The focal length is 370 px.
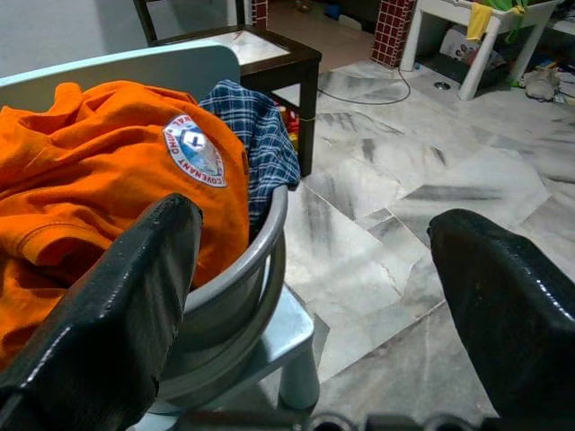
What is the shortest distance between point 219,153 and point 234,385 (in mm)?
359

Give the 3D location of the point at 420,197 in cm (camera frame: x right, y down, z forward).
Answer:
(43.8, -5.2, 120.7)

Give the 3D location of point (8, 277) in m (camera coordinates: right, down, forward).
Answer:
(-0.180, 0.041, 0.233)

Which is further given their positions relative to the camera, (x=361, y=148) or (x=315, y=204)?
(x=361, y=148)

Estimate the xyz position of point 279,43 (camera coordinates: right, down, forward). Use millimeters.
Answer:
(-26, -509, 1082)

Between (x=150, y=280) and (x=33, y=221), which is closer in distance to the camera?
(x=150, y=280)

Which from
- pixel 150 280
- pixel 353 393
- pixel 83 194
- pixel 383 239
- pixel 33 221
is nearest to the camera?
pixel 150 280

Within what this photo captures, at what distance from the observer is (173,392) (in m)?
0.336

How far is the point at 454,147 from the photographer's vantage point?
1.406 meters

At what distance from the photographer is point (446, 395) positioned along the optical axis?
782mm

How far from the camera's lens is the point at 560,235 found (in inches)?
43.25

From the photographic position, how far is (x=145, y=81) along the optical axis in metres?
0.506

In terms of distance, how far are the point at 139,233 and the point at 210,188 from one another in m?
0.257

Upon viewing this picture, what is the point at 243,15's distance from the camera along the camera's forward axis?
46.97 inches

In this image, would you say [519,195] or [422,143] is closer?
[519,195]

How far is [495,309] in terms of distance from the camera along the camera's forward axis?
7.3 cm

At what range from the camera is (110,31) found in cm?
110.5

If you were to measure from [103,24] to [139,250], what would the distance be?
4.202 ft

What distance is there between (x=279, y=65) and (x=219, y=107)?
605 mm

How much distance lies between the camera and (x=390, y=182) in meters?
1.259

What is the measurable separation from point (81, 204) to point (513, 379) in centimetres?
28.4

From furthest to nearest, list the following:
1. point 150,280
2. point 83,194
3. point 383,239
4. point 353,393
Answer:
point 383,239, point 353,393, point 83,194, point 150,280

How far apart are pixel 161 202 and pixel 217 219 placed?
23.7 centimetres
